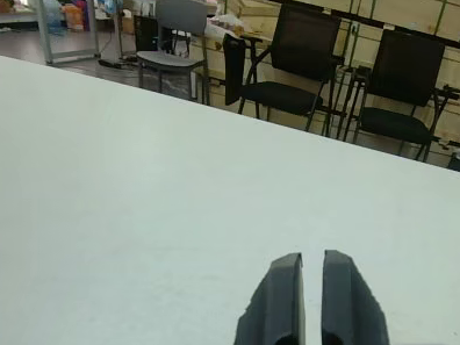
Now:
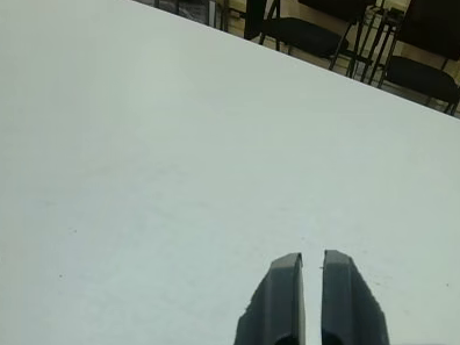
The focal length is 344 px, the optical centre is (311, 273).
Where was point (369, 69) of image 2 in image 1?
[345, 120]
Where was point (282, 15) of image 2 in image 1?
[259, 80]
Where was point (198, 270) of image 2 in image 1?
out of view
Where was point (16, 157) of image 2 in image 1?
[26, 249]
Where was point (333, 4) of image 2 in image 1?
[306, 66]
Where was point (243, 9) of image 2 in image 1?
[222, 77]
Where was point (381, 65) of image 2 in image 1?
[355, 117]
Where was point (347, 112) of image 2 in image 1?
[334, 170]
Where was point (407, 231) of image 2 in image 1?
[406, 282]
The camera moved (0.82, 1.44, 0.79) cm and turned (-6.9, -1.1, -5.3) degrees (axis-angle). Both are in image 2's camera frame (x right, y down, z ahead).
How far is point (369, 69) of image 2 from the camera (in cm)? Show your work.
Match in image 1: (345, 120)
Lens distortion: small
Without the rotation = (345, 120) rotated by (6.9, 1.1, 5.3) degrees = (371, 71)
Parallax in x = 371 - 369 = 2 px, too small to triangulate
Depth ≈ 214.4 cm
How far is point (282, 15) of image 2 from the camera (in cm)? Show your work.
Match in image 1: (259, 80)
Lens distortion: small
Without the rotation = (259, 80) rotated by (6.9, 1.1, 5.3) degrees = (283, 18)
Parallax in y = 18 - 15 = 3 px, too small to triangulate
Depth ≈ 206.1 cm
